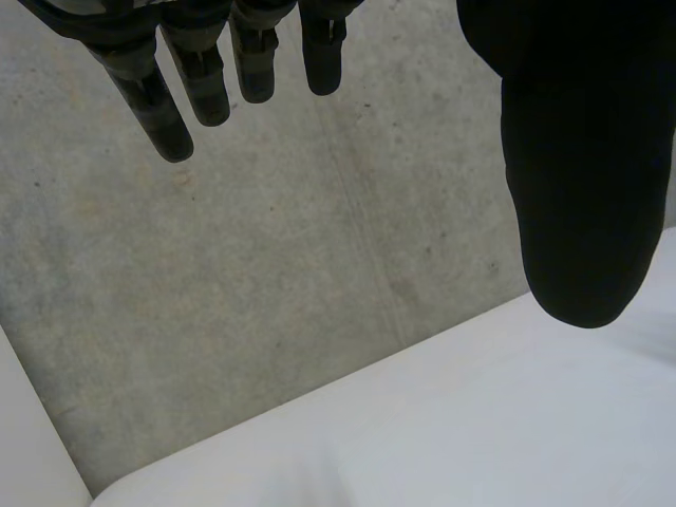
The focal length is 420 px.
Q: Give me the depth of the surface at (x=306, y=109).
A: 67 cm
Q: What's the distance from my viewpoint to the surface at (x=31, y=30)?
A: 58 cm
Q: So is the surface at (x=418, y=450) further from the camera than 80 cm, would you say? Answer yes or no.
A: No
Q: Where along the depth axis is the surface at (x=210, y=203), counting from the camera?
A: 65 cm
